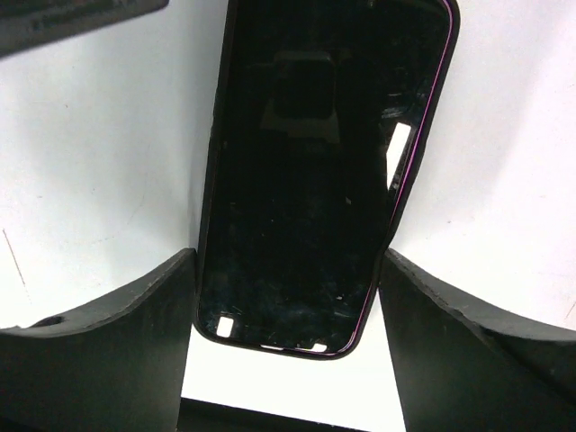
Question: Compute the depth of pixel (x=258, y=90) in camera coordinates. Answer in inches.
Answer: It's roughly 4.9 inches from the lens.

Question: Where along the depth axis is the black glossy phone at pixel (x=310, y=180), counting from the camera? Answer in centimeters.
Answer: Around 13.7 centimeters.

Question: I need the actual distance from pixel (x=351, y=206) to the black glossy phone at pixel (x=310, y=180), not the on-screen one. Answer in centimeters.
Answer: It comes to 1.9 centimeters.

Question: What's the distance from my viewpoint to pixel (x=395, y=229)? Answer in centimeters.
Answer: 14.7 centimeters or so.

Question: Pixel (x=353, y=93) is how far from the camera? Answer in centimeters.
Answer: Pixel (x=353, y=93) sits about 12.5 centimeters away.

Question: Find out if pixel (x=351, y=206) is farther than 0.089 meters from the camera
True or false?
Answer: True

